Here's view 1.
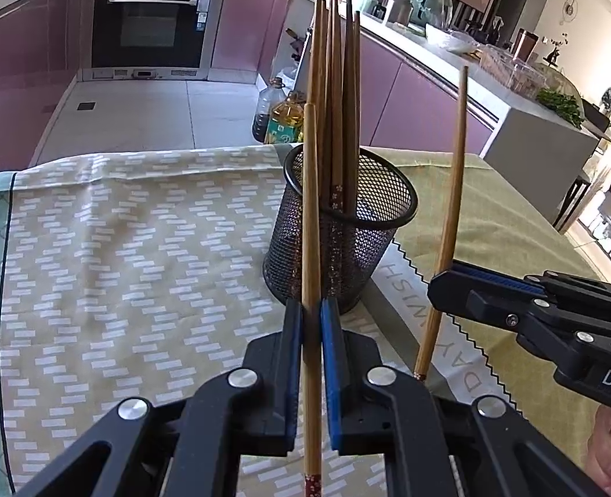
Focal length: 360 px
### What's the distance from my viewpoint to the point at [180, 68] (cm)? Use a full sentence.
Seen from the camera, the point at [180, 68] lies at a depth of 203cm.

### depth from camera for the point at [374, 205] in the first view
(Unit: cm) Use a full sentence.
The estimated depth of the point at [374, 205] in the first view from the camera is 25cm.

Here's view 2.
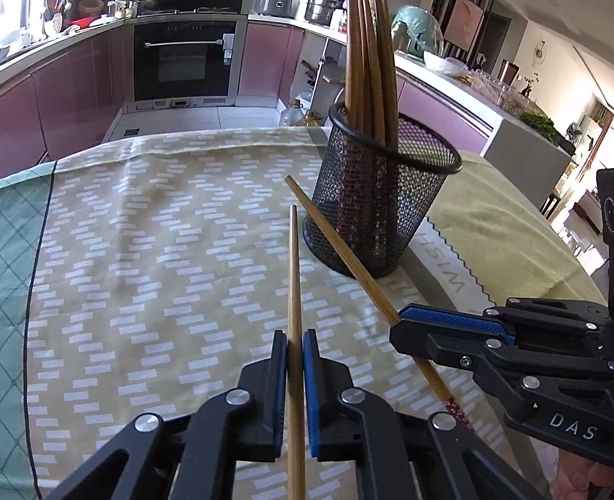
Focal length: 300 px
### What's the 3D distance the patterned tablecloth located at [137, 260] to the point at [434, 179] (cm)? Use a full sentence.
The distance from the patterned tablecloth located at [137, 260] to the point at [434, 179] is 19cm.

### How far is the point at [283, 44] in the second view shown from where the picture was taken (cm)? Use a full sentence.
The camera sees the point at [283, 44] in the second view shown at a depth of 184cm.

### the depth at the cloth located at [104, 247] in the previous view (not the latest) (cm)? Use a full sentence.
The camera is separated from the cloth located at [104, 247] in the previous view (not the latest) by 24cm.

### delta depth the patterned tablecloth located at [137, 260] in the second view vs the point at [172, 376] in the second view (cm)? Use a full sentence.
Along the optical axis, the patterned tablecloth located at [137, 260] in the second view is offset behind the point at [172, 376] in the second view by 4cm.

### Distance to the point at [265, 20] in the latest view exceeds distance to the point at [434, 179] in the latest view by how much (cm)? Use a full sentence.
Measured from the camera, the point at [265, 20] in the latest view sits behind the point at [434, 179] in the latest view by 150cm.

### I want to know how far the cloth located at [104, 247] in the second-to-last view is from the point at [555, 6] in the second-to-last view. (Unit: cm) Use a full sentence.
The distance of the cloth located at [104, 247] in the second-to-last view from the point at [555, 6] in the second-to-last view is about 518cm.

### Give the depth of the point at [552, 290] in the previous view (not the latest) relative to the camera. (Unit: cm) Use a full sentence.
The estimated depth of the point at [552, 290] in the previous view (not the latest) from the camera is 14cm.

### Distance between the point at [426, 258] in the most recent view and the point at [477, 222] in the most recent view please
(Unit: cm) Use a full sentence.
Taking depth into account, the point at [426, 258] in the most recent view and the point at [477, 222] in the most recent view are 12cm apart.

